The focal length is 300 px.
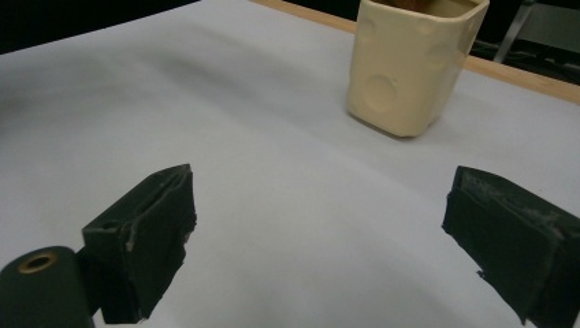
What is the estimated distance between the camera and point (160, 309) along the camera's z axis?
0.173 meters

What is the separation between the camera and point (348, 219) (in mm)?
217

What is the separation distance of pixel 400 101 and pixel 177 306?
8.77 inches

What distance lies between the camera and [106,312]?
6.5cm

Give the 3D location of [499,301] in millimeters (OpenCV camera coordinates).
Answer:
(126, 82, 175)

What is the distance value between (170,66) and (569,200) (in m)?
0.428

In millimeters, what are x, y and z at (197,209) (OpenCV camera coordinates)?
(-68, 34, 223)

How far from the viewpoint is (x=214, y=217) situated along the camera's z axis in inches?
8.56

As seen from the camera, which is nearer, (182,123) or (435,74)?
(435,74)

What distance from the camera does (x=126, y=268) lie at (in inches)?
2.41

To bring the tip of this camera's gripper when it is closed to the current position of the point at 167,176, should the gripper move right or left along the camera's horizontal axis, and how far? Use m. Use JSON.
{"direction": "left", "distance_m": 0.042}

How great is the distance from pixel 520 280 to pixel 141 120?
316 millimetres

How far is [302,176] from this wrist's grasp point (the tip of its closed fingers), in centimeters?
13.4

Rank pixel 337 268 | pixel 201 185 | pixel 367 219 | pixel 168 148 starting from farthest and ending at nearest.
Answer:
pixel 168 148
pixel 201 185
pixel 367 219
pixel 337 268

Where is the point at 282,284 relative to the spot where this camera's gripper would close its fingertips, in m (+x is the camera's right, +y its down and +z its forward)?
(-0.013, 0.066, 0.071)

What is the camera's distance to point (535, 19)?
4.208 feet

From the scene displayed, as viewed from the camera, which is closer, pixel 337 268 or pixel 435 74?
pixel 337 268

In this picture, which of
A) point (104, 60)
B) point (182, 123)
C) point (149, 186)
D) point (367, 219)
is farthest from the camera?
point (104, 60)

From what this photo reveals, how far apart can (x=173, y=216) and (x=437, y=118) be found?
0.296m

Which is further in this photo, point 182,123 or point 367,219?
point 182,123

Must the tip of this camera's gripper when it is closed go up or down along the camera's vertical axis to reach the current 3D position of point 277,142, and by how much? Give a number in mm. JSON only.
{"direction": "up", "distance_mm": 28}

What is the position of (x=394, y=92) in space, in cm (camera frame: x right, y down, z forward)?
(8.9, -6.1, 24.8)

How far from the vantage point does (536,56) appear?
5.261ft

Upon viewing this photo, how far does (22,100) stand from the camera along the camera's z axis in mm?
325

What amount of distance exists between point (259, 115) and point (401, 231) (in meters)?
0.176

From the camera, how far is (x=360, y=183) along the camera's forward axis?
240 mm

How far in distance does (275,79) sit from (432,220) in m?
0.234
